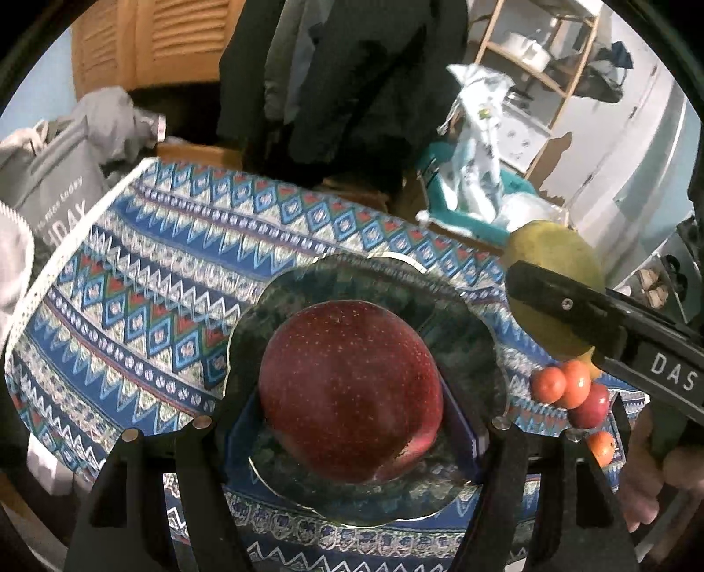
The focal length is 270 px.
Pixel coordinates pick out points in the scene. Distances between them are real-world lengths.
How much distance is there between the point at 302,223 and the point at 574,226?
6.523 ft

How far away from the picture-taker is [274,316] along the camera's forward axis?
0.782 ft

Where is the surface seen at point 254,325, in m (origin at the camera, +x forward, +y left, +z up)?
(0.216, 0.080, -0.024)

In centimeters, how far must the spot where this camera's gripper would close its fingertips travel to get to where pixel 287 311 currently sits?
13.3

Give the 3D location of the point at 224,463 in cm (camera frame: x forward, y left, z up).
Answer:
(6.1, 3.6, -4.8)

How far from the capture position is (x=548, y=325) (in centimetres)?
10.0

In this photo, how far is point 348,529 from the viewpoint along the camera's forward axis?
15.8 centimetres

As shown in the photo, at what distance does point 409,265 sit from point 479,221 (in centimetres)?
27.2

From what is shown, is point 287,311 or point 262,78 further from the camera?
point 262,78

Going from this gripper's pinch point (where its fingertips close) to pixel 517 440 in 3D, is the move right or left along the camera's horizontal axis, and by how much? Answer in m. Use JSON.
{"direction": "right", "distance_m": 0.050}

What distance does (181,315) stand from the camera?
0.24m

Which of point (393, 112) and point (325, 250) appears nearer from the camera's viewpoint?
point (325, 250)

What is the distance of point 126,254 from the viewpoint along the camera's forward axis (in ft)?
0.78

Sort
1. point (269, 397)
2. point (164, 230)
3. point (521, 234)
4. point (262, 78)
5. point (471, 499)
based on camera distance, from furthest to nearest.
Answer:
point (262, 78)
point (164, 230)
point (471, 499)
point (521, 234)
point (269, 397)

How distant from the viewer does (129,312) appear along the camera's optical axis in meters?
0.22

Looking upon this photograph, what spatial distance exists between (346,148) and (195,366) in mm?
544

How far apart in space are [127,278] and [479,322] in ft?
1.25

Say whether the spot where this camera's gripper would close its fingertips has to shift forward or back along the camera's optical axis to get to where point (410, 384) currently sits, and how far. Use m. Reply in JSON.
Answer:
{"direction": "back", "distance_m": 0.051}

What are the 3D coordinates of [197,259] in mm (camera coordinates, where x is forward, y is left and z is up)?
(270, 173, 43)

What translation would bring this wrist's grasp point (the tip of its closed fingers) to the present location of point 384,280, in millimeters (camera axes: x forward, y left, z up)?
(142, -35, 51)

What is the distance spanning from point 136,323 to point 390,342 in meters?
0.27

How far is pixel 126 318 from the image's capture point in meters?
0.21

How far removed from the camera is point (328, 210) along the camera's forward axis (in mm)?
327

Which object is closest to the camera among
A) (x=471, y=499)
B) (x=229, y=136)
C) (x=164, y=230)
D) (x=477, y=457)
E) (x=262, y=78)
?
(x=477, y=457)

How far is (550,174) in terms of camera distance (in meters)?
1.26

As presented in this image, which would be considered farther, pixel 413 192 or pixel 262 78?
pixel 413 192

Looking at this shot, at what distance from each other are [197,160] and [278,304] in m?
0.67
